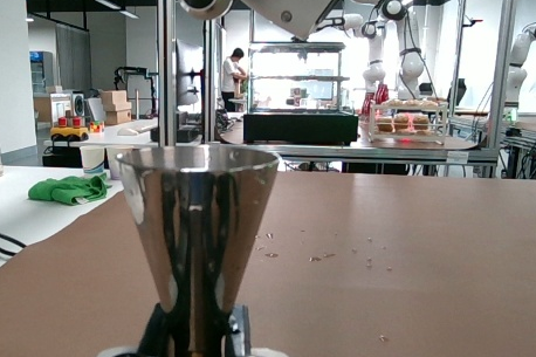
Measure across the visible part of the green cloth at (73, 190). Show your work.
Real size ~ 16.9 cm
Endpoints: (28, 193), (106, 188)
Size in pixels = sqrt((106 - 28)**2 + (193 - 188)**2) = 78 px
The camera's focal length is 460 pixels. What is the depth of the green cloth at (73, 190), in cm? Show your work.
Distance from the camera = focal length * real size / size in pixels = 460 * 16.9 / 78 = 99.7 cm
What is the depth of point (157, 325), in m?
0.149
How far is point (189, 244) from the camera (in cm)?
11.9
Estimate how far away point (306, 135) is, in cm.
193.5
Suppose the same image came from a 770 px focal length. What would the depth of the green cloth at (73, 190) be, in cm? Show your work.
Distance from the camera = focal length * real size / size in pixels = 770 * 16.9 / 78 = 166.8 cm
